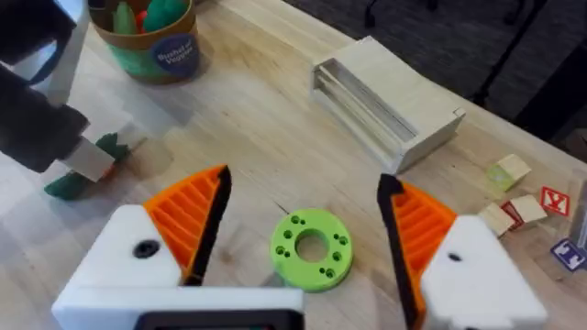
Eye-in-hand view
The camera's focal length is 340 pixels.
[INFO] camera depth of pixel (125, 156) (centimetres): 44.0
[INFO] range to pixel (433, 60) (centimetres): 182.9
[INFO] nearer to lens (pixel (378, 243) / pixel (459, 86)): pixel (378, 243)
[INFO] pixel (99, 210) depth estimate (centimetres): 39.8
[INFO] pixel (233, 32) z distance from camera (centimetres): 58.4
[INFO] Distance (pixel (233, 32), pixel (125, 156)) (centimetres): 28.4
